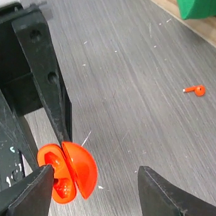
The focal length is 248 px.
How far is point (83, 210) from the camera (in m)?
0.366
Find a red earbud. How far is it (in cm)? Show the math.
Pixel: (194, 90)
Edge pixels: (183, 90), (205, 90)
Size in pixels = 205 − 183 = 22 px
Real size ≈ 3.3 cm
Depth = focal length × real size / size in pixels = 248 × 3.3 / 22 = 37.2 cm
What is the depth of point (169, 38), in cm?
45.3
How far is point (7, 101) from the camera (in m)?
0.182
